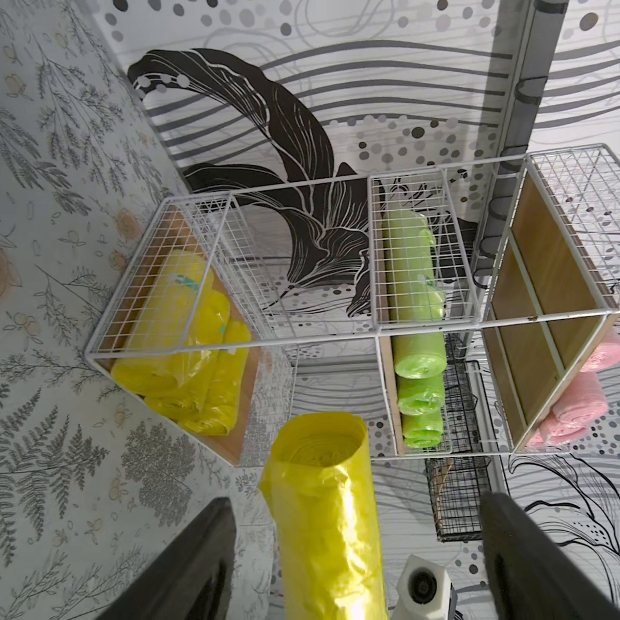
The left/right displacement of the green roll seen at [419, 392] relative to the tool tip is six centimetres right.
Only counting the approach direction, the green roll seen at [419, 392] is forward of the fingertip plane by twenty centimetres.
